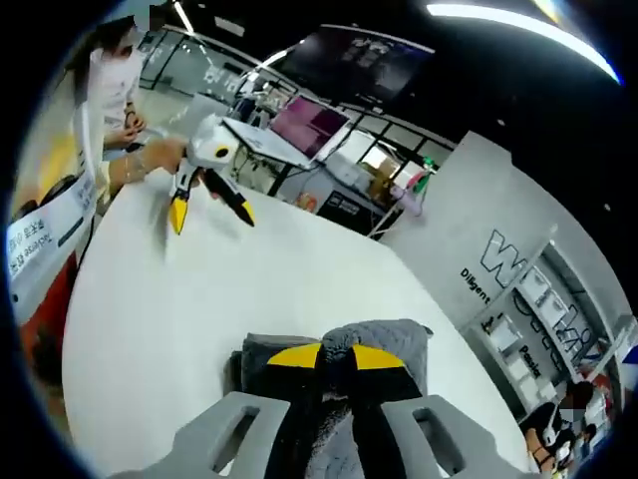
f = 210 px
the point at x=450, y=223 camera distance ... 238.6 centimetres
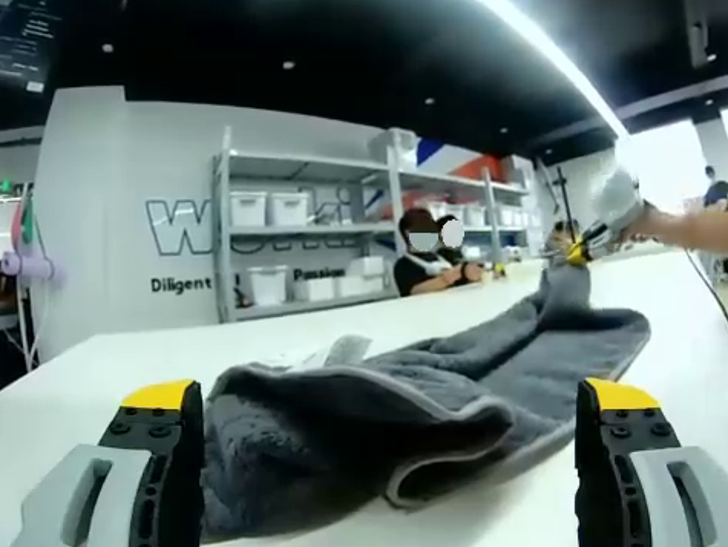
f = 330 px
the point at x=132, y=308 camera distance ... 210.8 centimetres
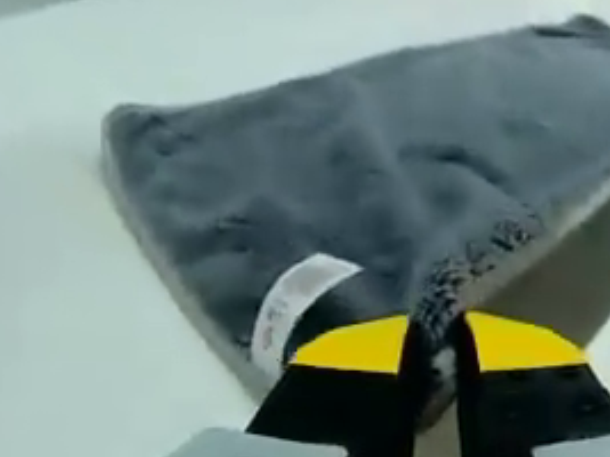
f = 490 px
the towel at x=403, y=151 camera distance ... 29.4 centimetres
